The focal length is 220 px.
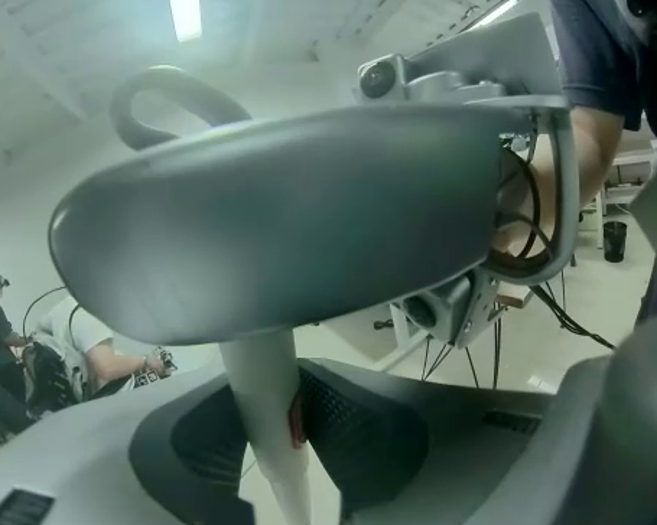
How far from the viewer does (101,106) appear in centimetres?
103.5

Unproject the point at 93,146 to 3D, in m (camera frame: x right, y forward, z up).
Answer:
(-2.069, 1.071, 1.065)

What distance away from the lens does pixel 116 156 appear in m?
1.208

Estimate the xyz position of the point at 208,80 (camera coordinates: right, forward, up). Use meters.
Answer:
(-1.097, 1.526, 1.853)

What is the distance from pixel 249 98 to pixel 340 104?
3.417 ft

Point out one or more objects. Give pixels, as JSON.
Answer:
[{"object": "grey dustpan", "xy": [293, 222]}]

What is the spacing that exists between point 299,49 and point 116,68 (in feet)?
6.621

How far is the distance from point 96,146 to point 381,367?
2.975 m

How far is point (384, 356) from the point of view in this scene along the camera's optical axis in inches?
59.61

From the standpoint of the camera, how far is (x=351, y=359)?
1574 millimetres

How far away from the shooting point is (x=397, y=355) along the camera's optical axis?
1.416m

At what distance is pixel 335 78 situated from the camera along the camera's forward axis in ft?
6.646

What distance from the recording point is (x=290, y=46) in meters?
1.803

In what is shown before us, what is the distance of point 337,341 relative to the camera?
5.985 ft

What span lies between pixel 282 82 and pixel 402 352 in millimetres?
2737
